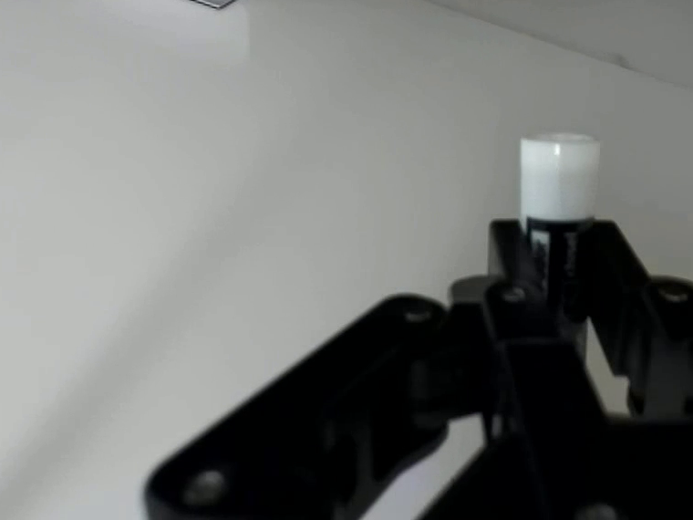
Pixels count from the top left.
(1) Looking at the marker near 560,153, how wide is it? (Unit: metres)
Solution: 0.015 m
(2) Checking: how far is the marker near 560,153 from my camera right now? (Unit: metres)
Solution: 0.153 m
